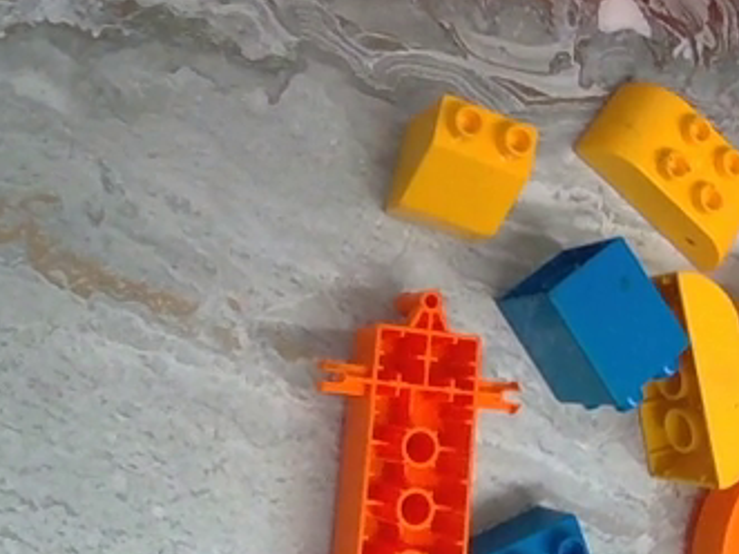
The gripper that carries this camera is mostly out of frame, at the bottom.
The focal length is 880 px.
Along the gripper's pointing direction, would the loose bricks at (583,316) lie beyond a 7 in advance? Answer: nope
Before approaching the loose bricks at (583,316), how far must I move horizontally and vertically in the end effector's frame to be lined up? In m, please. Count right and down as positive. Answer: (0.07, 0.06)
